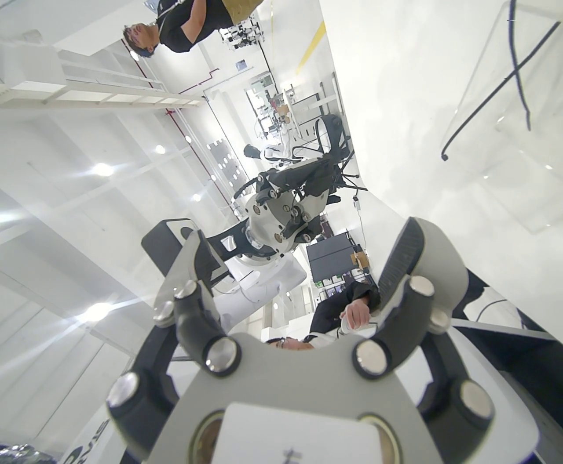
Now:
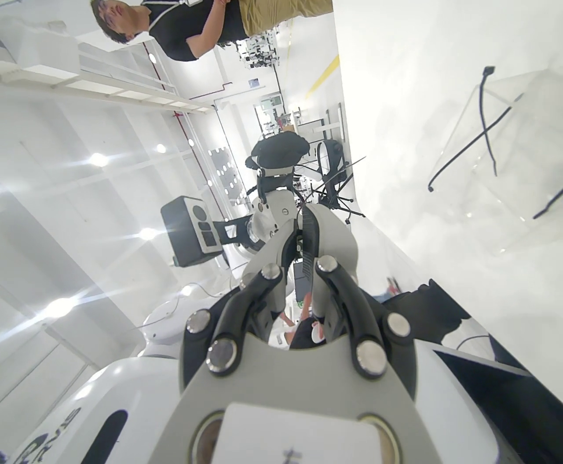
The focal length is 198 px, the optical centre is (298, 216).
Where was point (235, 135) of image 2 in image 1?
[231, 124]
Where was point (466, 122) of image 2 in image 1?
[486, 67]
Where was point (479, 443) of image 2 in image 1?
[514, 424]
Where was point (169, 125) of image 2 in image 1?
[164, 124]
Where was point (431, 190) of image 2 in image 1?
[445, 158]
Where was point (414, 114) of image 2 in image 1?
[418, 67]
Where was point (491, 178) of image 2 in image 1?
[522, 134]
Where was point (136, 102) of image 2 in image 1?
[127, 105]
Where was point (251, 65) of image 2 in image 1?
[235, 45]
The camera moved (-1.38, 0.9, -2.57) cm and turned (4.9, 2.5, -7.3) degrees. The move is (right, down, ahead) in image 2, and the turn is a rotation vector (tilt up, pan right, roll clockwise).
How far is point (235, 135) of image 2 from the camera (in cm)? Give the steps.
Same point in image 1: (231, 124)
Lens distortion: small
With the camera's turn undone = (231, 124) rotated by (-4.9, -2.5, 7.3) degrees = (235, 135)
Parallax in x = 235 − 235 = 0 px, too small to triangulate
Estimated depth ≈ 605.8 cm
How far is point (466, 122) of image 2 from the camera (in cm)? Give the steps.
Same point in image 1: (486, 67)
Lens distortion: small
With the camera's turn undone = (486, 67) rotated by (-4.9, -2.5, 7.3) degrees = (476, 119)
Parallax in x = 476 − 466 = 10 px
Pixels from centre = 476 − 298 = 178 px
Depth = (focal length × move right − pixels from centre × move ahead) / parallax = (198 × (-1.38) − 178 × (-2.57)) / 10 = (-273.24 − (-457.46)) / 10 = 184.22 / 10 = 18.4 cm
